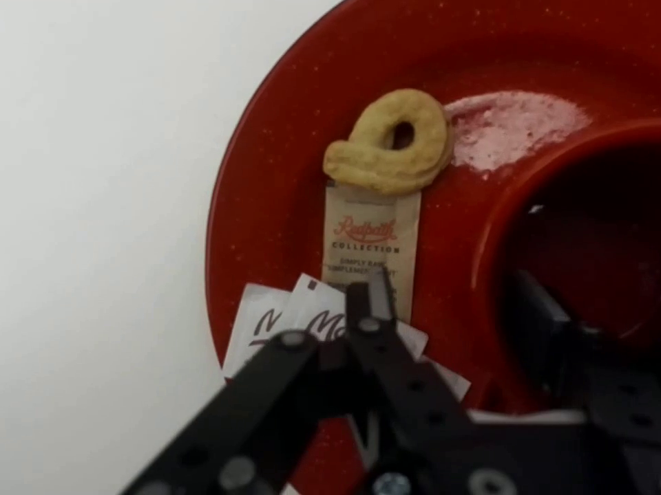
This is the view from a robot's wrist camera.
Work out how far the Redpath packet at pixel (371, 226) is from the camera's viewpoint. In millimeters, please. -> 222 mm.
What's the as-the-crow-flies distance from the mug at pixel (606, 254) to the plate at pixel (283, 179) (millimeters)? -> 140 mm.
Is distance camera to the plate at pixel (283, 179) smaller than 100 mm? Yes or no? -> No.
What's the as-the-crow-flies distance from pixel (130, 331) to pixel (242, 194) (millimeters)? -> 105 mm.
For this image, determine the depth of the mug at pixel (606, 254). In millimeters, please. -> 205 mm.
